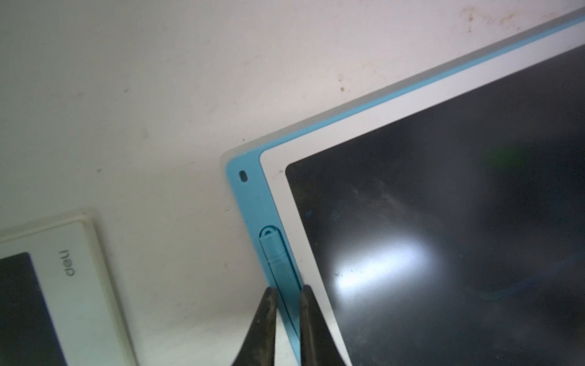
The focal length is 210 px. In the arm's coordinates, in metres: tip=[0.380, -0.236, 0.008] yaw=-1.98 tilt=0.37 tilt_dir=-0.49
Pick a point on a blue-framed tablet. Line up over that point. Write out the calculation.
Blue-framed tablet: at (411, 202)
Where the gripper would land: (289, 296)
Gap right in the picture ≈ 0.056 m
Gap up in the picture ≈ 0.040 m
Picture right, in the arm's axes = (cos(yaw), sin(yaw)) = (cos(-1.98), sin(-1.98)) = (-0.398, -0.917)
Picture up, in the arm's axes = (-sin(yaw), cos(yaw)) = (0.917, -0.398)
Move = gap right × picture right + gap up × picture up = 0.056 × (-0.398, -0.917) + 0.040 × (0.917, -0.398) = (0.014, -0.067) m
Goal = tip + move = (0.380, -0.236) + (0.014, -0.067) = (0.394, -0.303) m
Distance to move = √(0.014² + (-0.067)²) = 0.068 m
Lined up already (within 0.02 m)? 0.068 ≥ 0.02, so no
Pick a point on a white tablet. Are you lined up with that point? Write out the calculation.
White tablet: at (62, 325)
Where the gripper would land: (289, 296)
Gap right in the picture ≈ -0.102 m
Gap up in the picture ≈ -0.011 m
Picture right, in the arm's axes = (cos(yaw), sin(yaw)) = (cos(-1.98), sin(-1.98)) = (-0.398, -0.917)
Picture up, in the arm's axes = (-sin(yaw), cos(yaw)) = (0.917, -0.398)
Move = gap right × picture right + gap up × picture up = -0.102 × (-0.398, -0.917) + (-0.011) × (0.917, -0.398) = (0.031, 0.098) m
Goal = tip + move = (0.380, -0.236) + (0.031, 0.098) = (0.411, -0.138) m
Distance to move = √(0.031² + 0.098²) = 0.103 m
Lined up (within 0.02 m)? 0.103 ≥ 0.02, so no
